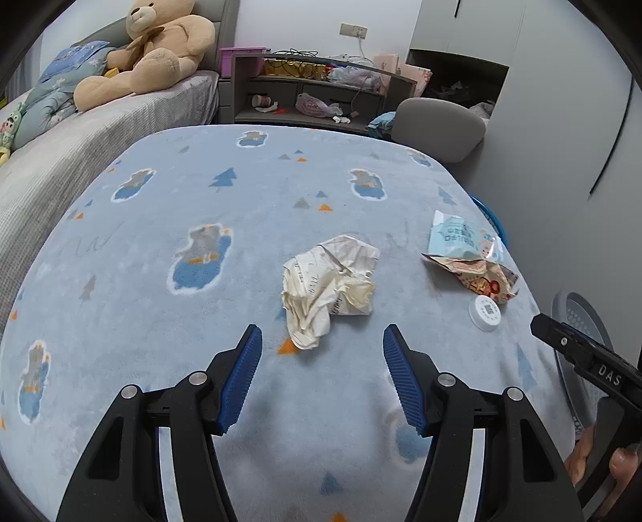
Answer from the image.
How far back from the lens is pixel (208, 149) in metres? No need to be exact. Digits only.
0.34
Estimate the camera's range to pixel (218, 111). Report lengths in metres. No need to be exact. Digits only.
1.04
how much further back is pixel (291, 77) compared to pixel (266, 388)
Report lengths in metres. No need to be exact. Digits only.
0.89
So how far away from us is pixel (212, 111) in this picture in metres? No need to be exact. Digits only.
0.97
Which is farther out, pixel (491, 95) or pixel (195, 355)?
pixel (491, 95)
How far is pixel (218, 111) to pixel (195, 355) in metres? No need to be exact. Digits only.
1.38
